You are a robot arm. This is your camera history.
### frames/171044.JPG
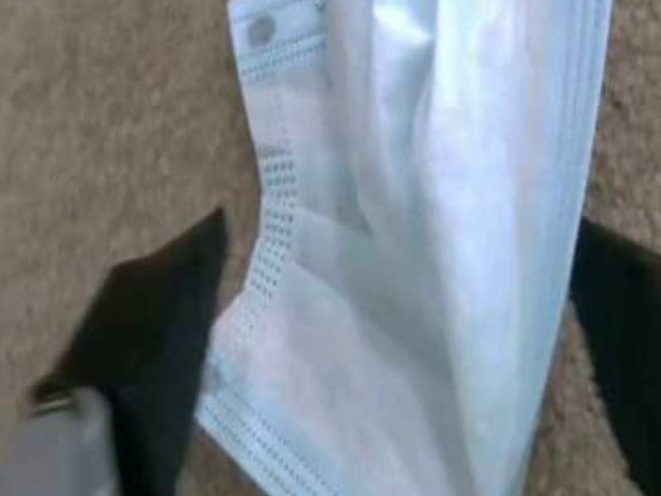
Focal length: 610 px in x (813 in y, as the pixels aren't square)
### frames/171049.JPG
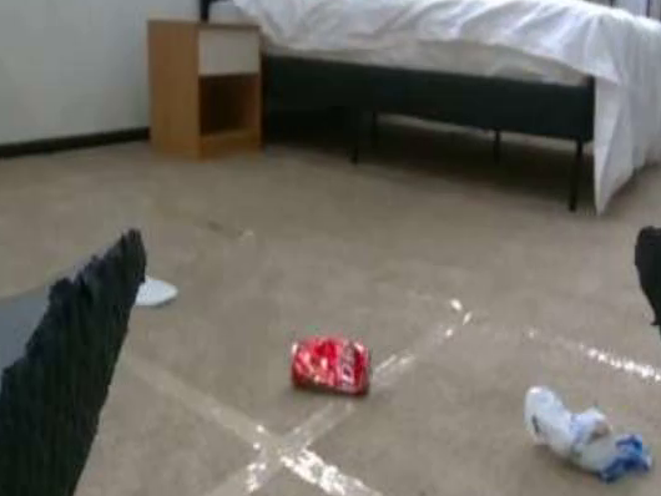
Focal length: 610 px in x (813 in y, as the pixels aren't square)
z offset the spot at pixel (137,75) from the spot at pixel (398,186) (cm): 58.9
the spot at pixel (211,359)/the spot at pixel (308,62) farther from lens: spot at pixel (308,62)
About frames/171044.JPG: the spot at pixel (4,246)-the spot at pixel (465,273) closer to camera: spot at pixel (465,273)
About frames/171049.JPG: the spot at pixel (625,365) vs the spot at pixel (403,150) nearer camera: spot at pixel (625,365)
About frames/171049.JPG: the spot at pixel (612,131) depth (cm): 199.1
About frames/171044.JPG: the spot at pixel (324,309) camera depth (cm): 14.2
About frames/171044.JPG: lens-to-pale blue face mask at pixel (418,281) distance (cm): 11.6
